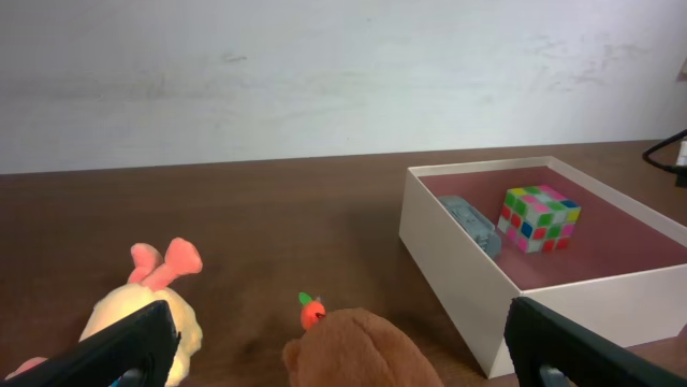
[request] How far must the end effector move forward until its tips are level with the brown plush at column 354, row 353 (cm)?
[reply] About 6.0 cm along the axis.
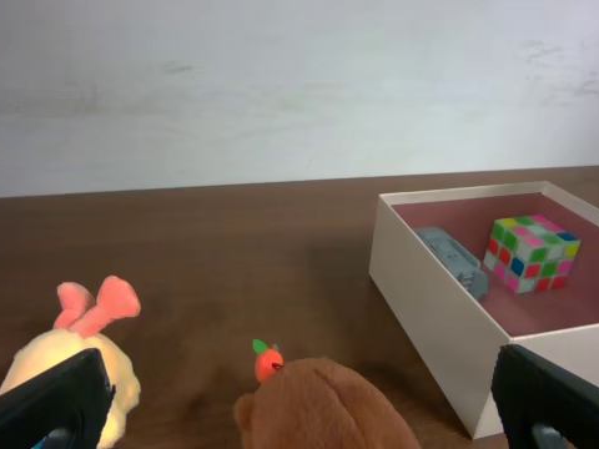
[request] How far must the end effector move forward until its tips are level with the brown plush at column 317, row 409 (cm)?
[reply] About 6.0 cm along the axis.
